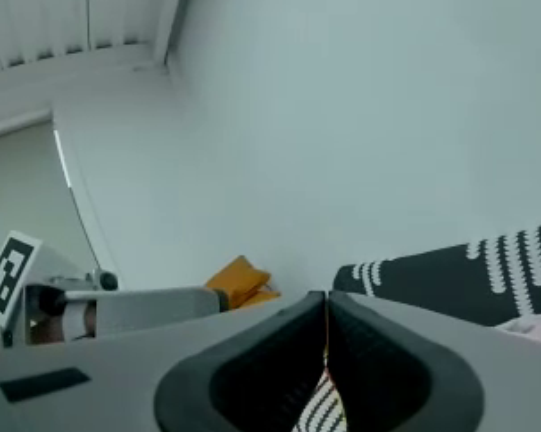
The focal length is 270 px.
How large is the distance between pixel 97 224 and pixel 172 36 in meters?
1.617

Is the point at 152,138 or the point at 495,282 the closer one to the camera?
the point at 495,282

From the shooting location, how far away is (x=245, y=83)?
4.638ft

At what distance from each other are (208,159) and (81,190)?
0.985 m

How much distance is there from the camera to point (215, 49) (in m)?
1.546

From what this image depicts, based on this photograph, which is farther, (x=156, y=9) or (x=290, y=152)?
(x=156, y=9)

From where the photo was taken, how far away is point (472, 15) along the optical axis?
18.38 inches

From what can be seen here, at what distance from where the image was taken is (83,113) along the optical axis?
188.5 centimetres

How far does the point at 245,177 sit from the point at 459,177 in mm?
1333

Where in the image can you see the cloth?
(536, 327)

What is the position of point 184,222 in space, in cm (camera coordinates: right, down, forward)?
(-64.4, 5.6, 206.0)

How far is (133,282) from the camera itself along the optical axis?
1823 mm

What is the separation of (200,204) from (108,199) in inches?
26.80

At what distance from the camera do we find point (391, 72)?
74.1 cm

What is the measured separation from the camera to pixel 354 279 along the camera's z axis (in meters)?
1.285

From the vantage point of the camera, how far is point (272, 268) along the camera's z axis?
199.5 cm

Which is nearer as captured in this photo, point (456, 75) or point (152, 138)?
point (456, 75)

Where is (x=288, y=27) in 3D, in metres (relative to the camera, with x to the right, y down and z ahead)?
(0.052, -0.828, 1.011)
